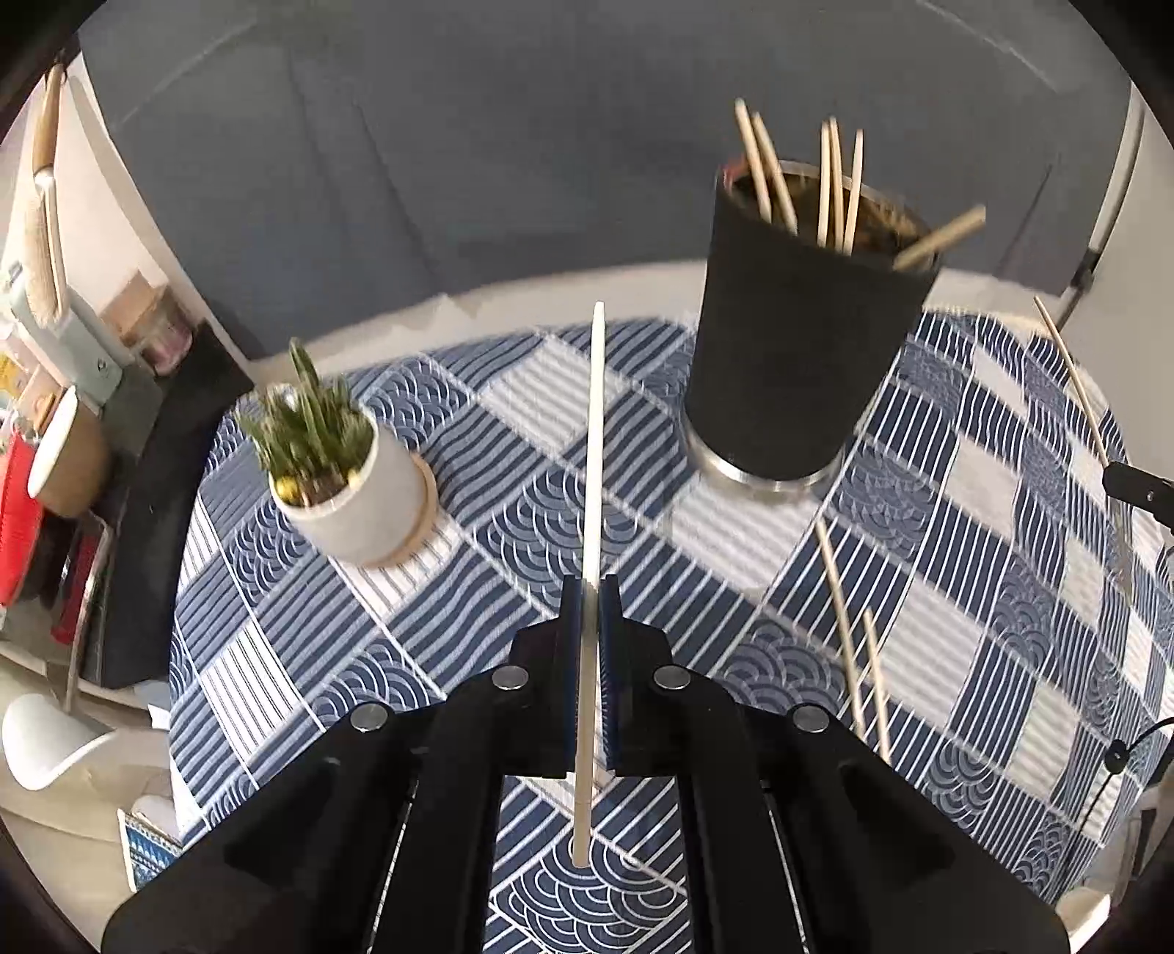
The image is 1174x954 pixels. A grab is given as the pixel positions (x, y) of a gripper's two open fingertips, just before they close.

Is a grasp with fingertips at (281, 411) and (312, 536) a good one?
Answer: Yes

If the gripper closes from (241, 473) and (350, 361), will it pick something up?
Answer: Yes

